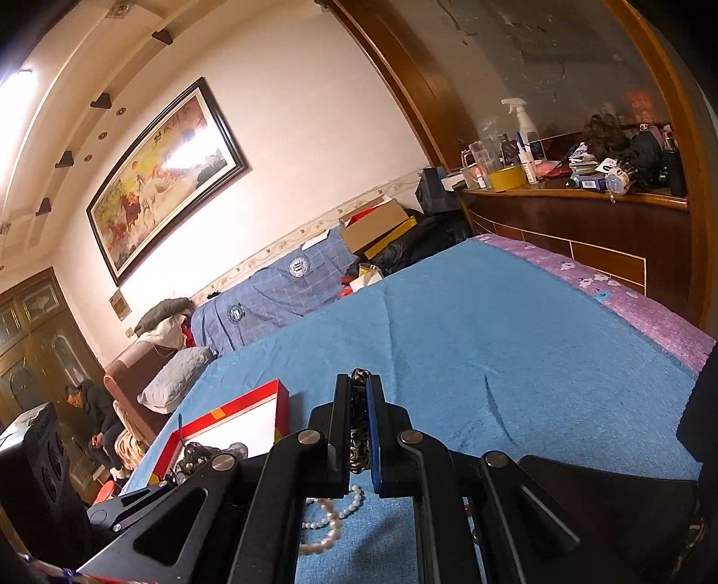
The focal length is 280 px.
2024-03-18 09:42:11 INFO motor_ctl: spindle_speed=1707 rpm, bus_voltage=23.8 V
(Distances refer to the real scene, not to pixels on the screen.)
What distance is there between point (225, 160) and point (303, 296)?
Answer: approx. 1.19 m
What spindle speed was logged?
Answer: 1707 rpm
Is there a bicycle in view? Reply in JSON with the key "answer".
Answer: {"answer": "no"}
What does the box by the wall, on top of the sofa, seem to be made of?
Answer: It seems to be made of cardboard.
Give me the depth of point (286, 215).
Answer: approx. 1.80 m
How far away does the spot at (330, 517) sit from the point where this was shot?
Answer: approx. 0.19 m
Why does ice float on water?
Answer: Ice floats because it is less dense than liquid water.
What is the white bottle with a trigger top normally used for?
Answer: Spraying liquid
Camera distance of point (225, 160)?
Answer: approx. 1.63 m
